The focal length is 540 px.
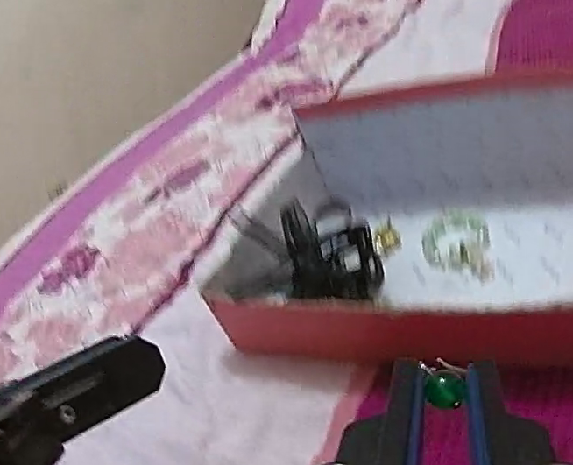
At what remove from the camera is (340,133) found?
0.381 m

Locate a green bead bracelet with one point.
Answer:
[459,243]

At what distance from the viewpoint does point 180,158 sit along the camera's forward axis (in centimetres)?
68.0

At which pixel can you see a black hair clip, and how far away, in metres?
(321, 259), 0.299 metres

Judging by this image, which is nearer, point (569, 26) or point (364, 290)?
point (364, 290)

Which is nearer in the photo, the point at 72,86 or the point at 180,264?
the point at 180,264

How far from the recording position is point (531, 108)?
0.300m

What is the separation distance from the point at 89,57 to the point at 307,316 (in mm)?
1868

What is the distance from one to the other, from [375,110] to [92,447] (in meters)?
0.289

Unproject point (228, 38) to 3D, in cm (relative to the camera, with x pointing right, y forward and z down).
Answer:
(-31.1, 241.7, -89.9)

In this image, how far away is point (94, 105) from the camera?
185.4 centimetres

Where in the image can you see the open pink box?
(510, 334)

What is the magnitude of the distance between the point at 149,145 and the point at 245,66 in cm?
32.7

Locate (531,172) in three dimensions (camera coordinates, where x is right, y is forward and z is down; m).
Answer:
(0.162, 0.330, -0.041)

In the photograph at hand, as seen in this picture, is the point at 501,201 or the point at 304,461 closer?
the point at 304,461

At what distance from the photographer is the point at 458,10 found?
2.695ft

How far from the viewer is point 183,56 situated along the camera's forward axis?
7.227 feet

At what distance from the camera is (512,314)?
7.87 inches

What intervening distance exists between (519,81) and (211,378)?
25.7cm

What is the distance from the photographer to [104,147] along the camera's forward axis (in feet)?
6.215
